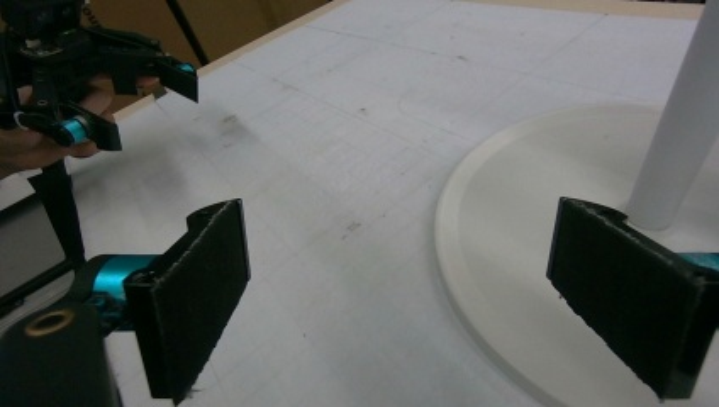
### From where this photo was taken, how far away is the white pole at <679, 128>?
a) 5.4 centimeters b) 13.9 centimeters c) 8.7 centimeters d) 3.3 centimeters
b)

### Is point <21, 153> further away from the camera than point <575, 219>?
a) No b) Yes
b)

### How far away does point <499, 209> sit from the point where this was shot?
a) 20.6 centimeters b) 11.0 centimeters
a)

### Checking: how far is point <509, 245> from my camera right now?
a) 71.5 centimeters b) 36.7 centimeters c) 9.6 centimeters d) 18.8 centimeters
d)

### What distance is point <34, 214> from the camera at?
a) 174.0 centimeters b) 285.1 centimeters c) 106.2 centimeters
a)

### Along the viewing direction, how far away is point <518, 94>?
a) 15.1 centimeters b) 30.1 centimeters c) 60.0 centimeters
b)

